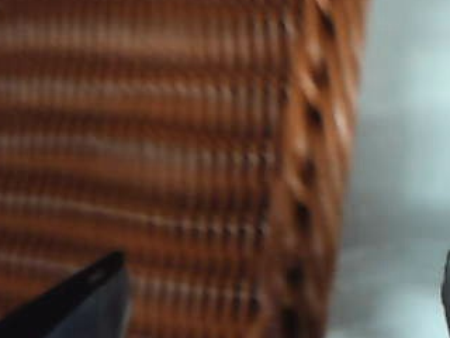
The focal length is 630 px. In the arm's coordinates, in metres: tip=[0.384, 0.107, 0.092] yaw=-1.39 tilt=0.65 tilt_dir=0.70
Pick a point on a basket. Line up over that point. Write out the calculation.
Basket: at (96, 13)
Going straight down, the gripper lands at: (314, 268)
Offset right in the picture: about -0.093 m
Offset up in the picture: about 0.089 m
Picture right, in the arm's axes = (cos(yaw), sin(yaw)) = (cos(-1.39), sin(-1.39)) = (0.180, -0.984)
Picture up, in the arm's axes = (-sin(yaw), cos(yaw)) = (0.984, 0.180)
Move = offset right * picture right + offset up * picture up = -0.093 * (0.180, -0.984) + 0.089 * (0.984, 0.180) = (0.071, 0.108) m
Goal = tip + move = (0.384, 0.107) + (0.071, 0.108) = (0.455, 0.215) m
Length of the move = sqrt(0.071^2 + 0.108^2) = 0.129 m
Lined up before moving (within 0.02 m)? 0.129 >= 0.02, so no
